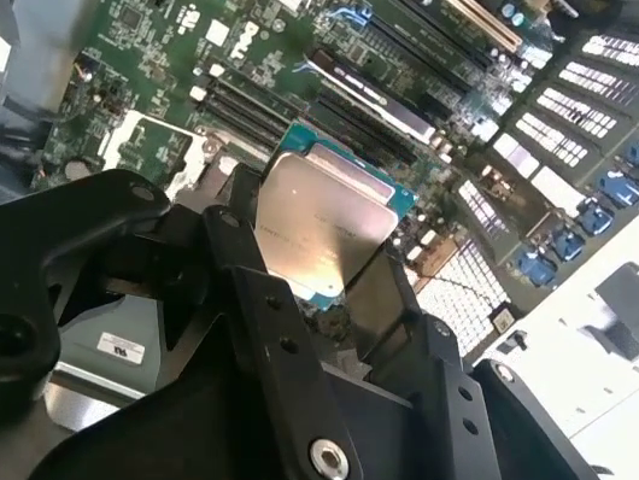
Prompt: what depth is pixel (363, 285) at
Response: 0.147 metres

Prompt: Say the depth of pixel (257, 379).
Response: 0.071 metres

Prompt: Say which is nearer to the lens: pixel (250, 19) or pixel (317, 243).
Response: Pixel (317, 243)

